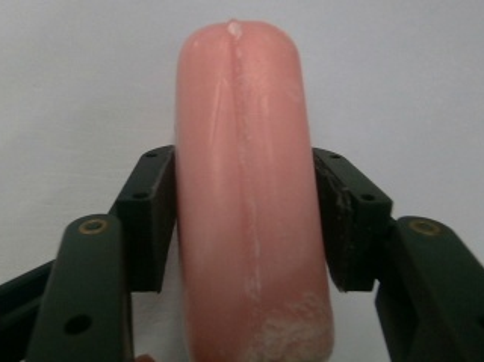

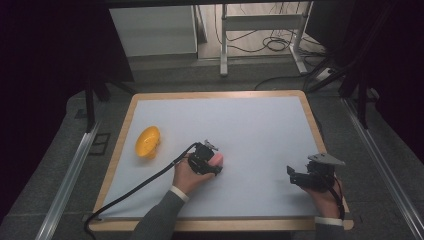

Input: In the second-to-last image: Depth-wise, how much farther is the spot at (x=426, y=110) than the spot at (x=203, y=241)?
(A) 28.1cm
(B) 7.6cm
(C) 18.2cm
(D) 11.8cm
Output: (B)
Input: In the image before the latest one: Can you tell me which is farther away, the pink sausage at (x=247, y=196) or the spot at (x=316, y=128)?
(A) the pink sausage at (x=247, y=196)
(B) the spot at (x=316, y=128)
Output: (B)
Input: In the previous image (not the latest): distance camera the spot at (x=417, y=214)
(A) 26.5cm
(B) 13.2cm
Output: (B)
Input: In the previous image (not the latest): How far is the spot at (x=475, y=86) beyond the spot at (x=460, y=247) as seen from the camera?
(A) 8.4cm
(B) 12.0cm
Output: (A)
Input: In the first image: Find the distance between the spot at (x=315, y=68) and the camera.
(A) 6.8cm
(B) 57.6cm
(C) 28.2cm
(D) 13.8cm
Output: (D)
